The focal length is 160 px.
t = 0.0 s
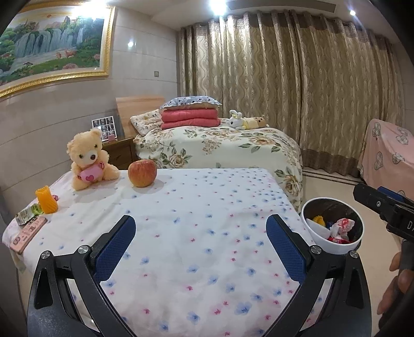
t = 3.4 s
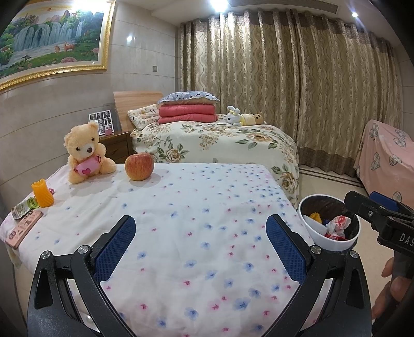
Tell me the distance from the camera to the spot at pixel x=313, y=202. I'd say 15.0 inches.
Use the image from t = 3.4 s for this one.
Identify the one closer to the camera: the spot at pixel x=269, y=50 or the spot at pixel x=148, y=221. Looks like the spot at pixel x=148, y=221.
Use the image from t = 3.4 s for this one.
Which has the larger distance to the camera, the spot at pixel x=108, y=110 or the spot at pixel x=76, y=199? The spot at pixel x=108, y=110 is further.
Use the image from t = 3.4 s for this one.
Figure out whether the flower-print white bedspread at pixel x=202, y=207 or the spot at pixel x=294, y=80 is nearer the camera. The flower-print white bedspread at pixel x=202, y=207 is nearer.
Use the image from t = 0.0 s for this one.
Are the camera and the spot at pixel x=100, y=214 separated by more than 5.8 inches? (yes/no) Yes
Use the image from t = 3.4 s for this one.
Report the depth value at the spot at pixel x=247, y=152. Roughly 38.7 inches from the viewpoint.
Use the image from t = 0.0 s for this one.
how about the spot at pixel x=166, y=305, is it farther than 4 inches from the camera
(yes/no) Yes
